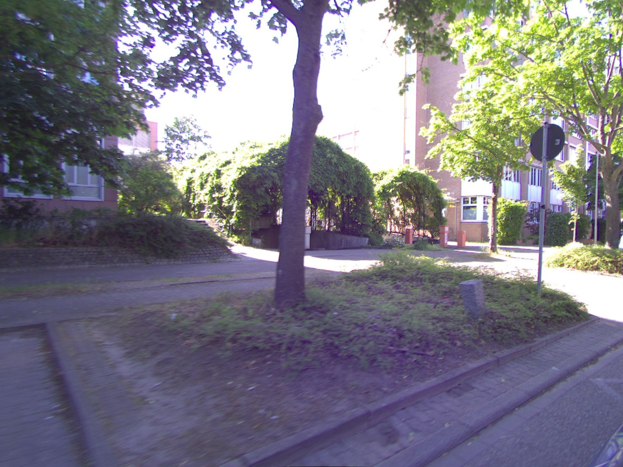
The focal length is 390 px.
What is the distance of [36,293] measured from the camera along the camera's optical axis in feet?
21.3

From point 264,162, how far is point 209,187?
427 centimetres

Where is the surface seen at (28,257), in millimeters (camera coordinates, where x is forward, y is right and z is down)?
(9662, -6855, 552)

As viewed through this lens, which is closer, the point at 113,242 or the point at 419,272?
the point at 419,272

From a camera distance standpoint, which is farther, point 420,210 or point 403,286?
point 420,210

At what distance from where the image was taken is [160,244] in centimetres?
1166

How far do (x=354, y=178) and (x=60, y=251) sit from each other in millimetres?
15099

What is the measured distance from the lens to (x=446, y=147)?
1685cm

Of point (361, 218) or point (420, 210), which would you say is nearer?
point (361, 218)

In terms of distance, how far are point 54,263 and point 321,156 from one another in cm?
1361

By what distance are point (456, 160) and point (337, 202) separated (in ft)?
31.0

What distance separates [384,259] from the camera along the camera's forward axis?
26.7ft

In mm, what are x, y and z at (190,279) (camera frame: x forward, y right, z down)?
(8572, -2622, 958)

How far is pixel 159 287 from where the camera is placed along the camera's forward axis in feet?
24.8

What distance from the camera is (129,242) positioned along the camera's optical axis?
36.8 feet

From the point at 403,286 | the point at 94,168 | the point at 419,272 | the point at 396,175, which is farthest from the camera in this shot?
the point at 396,175

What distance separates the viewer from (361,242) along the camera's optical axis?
23.6 meters

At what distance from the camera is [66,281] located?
724cm

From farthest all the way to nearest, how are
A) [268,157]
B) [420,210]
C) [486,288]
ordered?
[420,210] → [268,157] → [486,288]

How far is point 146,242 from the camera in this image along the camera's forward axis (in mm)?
11433

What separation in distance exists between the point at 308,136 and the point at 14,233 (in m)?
9.83

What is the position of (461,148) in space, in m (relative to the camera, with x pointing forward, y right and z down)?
(15.96, 6.32, -3.46)

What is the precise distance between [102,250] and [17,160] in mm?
4043
